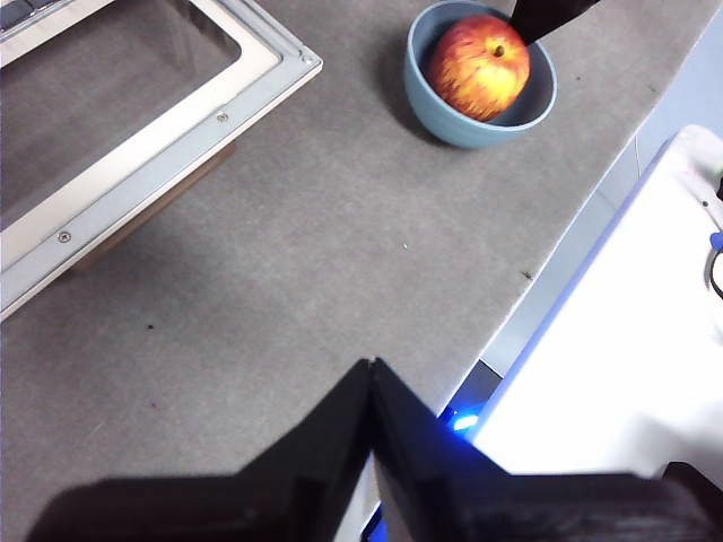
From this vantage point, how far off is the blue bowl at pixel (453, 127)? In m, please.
approx. 0.380 meters
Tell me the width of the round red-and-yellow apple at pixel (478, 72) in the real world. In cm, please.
approx. 7.2 centimeters
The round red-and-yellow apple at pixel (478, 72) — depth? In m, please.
approx. 0.364 meters
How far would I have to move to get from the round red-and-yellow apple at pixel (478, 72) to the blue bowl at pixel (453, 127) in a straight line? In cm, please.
approx. 4.0 centimeters
